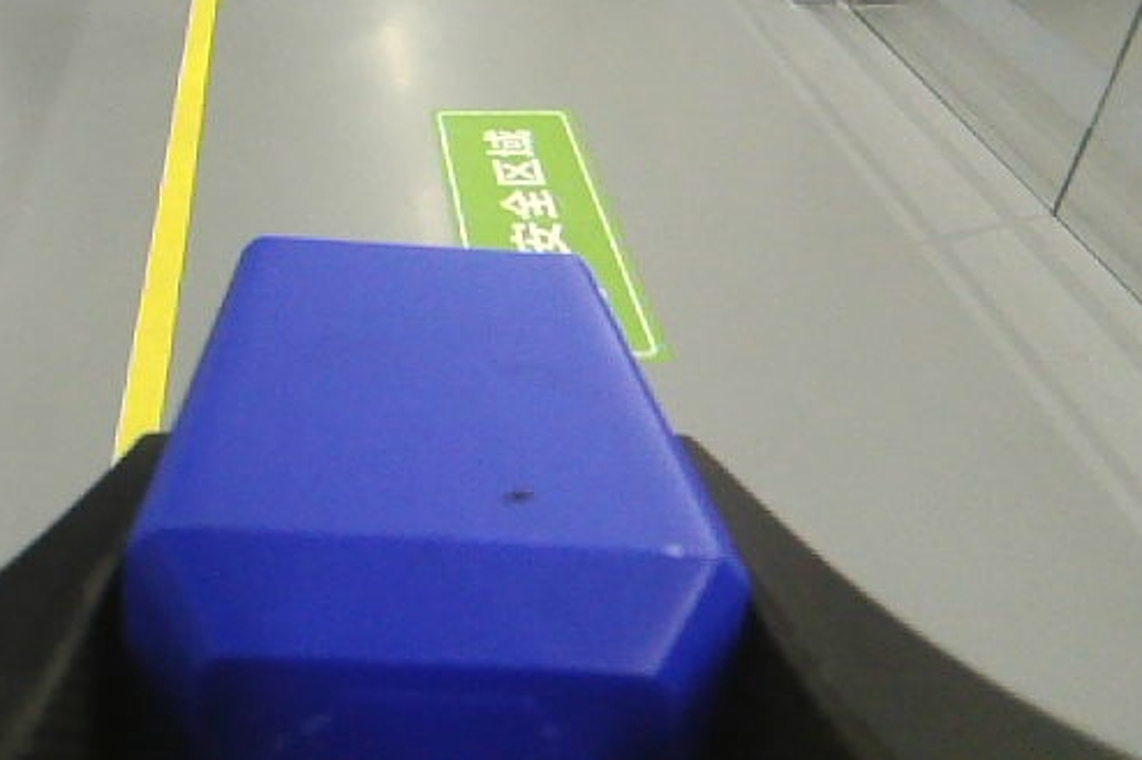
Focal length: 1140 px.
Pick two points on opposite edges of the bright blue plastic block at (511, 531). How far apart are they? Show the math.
Actual size ≈ 4.6 cm
Opposite edges: (132, 531), (724, 531)
Size in the image = 724 - 132 = 592 px
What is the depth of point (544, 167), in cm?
212.6
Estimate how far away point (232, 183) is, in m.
2.019
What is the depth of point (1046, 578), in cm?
139.4
